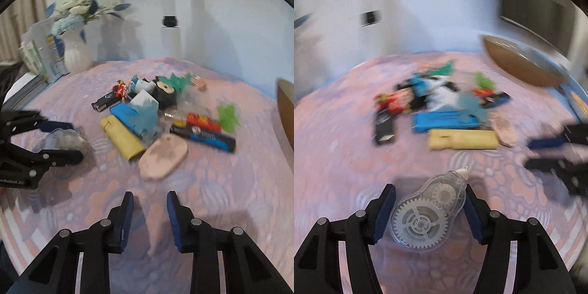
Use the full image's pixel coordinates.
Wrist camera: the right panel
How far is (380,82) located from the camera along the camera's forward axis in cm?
19.8

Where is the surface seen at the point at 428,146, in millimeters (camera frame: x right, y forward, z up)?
(-13, 147, 0)

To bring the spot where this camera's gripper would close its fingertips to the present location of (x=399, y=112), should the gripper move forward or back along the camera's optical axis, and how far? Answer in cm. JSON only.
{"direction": "forward", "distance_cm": 3.9}

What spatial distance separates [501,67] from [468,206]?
332 millimetres

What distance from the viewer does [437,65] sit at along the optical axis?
228 millimetres

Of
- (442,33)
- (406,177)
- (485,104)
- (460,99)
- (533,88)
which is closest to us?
(406,177)

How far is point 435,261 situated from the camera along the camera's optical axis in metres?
0.085

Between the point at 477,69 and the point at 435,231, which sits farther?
the point at 477,69

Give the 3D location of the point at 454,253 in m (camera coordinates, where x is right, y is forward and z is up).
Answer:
(0.014, 0.090, -0.087)

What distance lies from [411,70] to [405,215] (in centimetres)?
23.3

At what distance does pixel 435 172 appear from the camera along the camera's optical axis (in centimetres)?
13.2

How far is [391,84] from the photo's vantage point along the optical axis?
0.659 feet

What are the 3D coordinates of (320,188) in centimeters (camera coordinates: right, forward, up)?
(-12.9, 10.3, -4.4)

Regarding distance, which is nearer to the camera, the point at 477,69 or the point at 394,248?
the point at 394,248

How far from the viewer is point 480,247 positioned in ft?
0.308

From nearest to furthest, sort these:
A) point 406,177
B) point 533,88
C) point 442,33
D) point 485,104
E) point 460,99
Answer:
point 406,177 → point 460,99 → point 485,104 → point 533,88 → point 442,33

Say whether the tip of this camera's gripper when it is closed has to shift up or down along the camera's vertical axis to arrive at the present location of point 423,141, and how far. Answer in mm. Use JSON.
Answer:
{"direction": "up", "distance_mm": 44}

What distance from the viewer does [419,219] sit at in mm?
82

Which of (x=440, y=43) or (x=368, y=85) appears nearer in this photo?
(x=368, y=85)

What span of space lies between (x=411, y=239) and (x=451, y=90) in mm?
159

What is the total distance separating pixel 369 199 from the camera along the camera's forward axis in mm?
109

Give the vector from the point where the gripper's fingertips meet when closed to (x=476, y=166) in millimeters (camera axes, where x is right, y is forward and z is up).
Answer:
(49, 10, 18)

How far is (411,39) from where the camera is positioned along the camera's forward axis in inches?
11.98

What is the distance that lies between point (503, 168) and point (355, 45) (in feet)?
1.352

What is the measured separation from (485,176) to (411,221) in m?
0.085

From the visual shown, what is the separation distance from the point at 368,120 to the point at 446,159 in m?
0.113

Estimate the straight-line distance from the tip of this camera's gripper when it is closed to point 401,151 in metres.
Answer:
0.045
